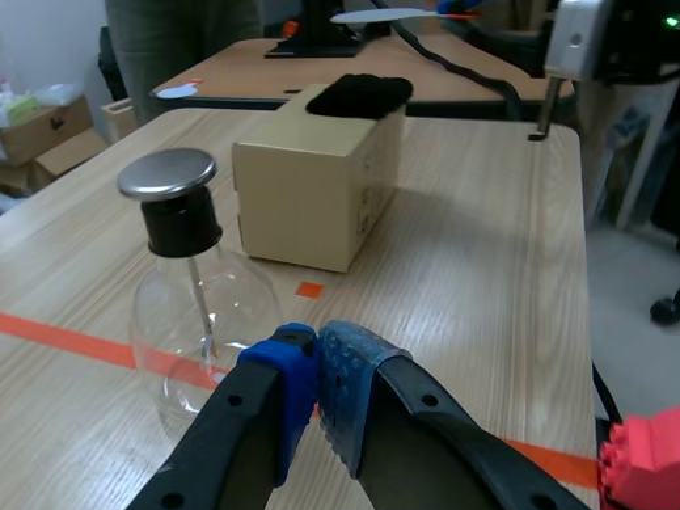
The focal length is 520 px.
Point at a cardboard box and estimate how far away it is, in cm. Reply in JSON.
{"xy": [315, 176], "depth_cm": 39.1}
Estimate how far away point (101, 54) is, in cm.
231.1
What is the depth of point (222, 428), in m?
0.084
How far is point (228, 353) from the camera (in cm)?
29.8
